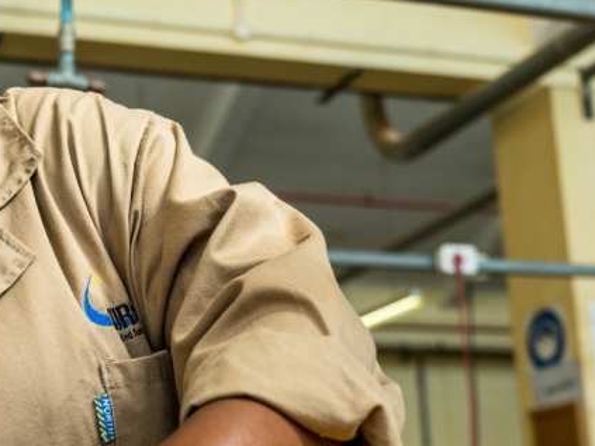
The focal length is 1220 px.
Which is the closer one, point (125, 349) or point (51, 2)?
point (125, 349)

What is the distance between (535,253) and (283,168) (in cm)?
311

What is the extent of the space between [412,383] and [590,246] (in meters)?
7.69

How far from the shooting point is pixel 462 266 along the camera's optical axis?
4660 millimetres

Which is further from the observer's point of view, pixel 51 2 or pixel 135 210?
pixel 51 2

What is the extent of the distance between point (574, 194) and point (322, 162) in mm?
3148

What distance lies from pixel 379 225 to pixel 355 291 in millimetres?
2696

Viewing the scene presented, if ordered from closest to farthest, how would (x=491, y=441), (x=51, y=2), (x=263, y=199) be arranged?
(x=263, y=199), (x=51, y=2), (x=491, y=441)

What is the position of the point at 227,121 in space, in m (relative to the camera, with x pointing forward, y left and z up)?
(7.54, 0.44, 0.63)

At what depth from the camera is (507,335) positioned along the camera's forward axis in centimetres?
1369

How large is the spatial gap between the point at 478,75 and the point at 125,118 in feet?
17.1

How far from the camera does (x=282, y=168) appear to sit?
9.03 m

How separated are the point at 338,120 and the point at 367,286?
5150 mm

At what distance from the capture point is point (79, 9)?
5186 mm

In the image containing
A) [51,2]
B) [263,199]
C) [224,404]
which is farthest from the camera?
[51,2]

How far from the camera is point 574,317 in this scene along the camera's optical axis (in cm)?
591

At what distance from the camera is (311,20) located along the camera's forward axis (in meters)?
5.80

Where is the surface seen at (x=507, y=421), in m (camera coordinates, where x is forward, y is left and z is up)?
(13.86, -2.22, -2.12)

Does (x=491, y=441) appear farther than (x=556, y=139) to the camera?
Yes

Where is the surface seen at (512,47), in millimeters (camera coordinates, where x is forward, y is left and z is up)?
(6250, -1062, 884)

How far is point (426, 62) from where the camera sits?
6.06 m

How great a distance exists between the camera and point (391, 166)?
936 centimetres

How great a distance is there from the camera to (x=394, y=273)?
12590 mm
